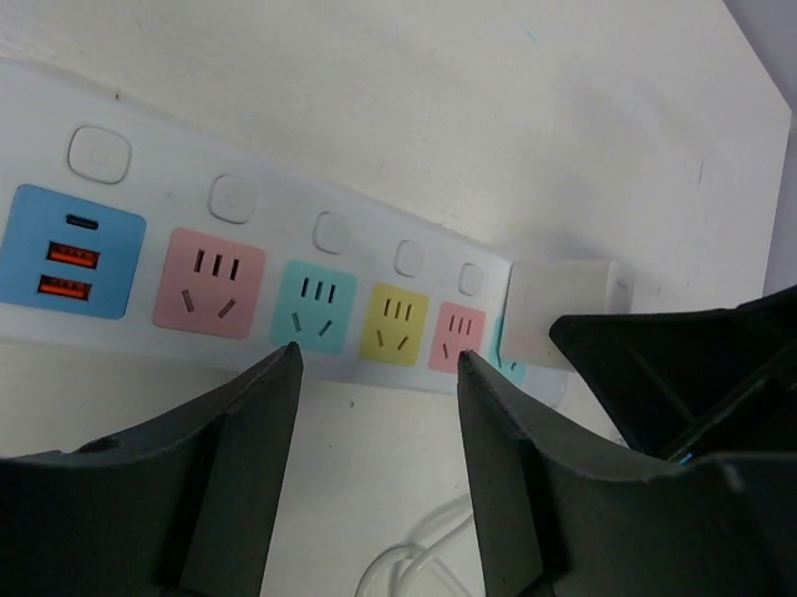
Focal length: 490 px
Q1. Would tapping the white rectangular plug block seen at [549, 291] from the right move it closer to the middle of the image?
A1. Yes.

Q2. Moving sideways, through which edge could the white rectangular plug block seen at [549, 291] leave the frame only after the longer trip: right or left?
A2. Left.

